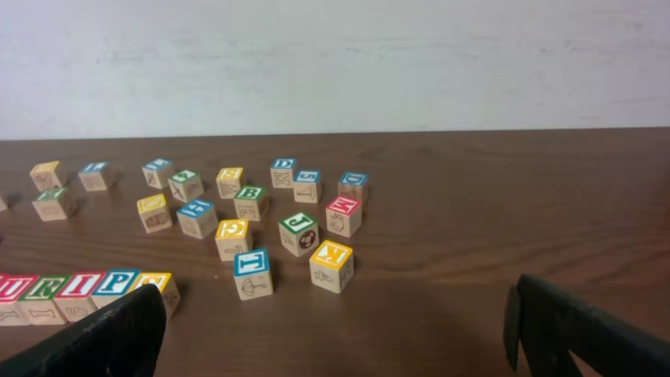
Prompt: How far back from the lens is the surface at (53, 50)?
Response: Its depth is about 0.572 m.

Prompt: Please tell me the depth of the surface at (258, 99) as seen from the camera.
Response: 0.602 m or so.

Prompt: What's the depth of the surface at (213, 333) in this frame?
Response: Its depth is about 0.280 m.

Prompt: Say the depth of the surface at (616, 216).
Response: 0.390 m or so.

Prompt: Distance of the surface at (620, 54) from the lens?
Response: Roughly 0.548 m.

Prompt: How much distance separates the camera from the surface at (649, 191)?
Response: I'd say 0.429 m.

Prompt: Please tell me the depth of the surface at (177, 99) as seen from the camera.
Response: The depth is 0.608 m.

